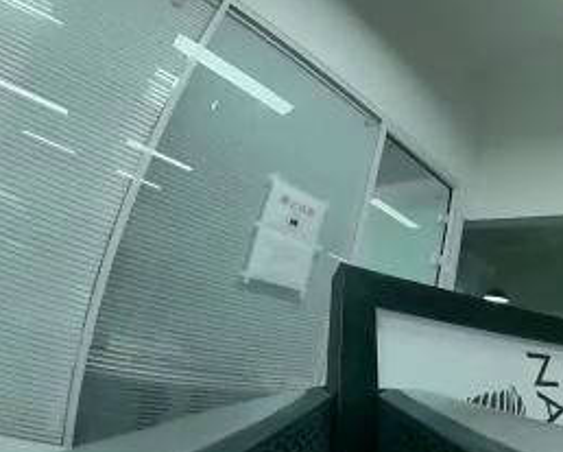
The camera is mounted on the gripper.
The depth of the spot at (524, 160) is 82.8in.
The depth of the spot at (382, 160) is 79.4in.
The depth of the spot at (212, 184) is 54.4in.
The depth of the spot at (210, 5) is 53.9in.
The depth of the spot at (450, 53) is 92.1in.
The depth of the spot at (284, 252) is 60.8in.
